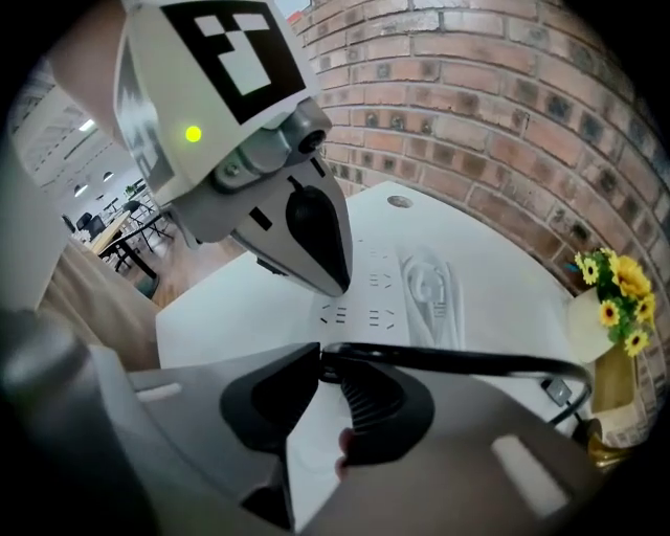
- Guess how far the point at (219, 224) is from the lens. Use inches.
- 3.0 inches
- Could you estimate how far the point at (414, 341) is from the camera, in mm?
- 128 millimetres
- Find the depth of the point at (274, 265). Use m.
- 0.109 metres
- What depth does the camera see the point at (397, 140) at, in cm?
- 32.0 centimetres
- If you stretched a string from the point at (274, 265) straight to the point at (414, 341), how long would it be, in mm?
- 137 millimetres
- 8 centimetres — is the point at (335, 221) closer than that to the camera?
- no
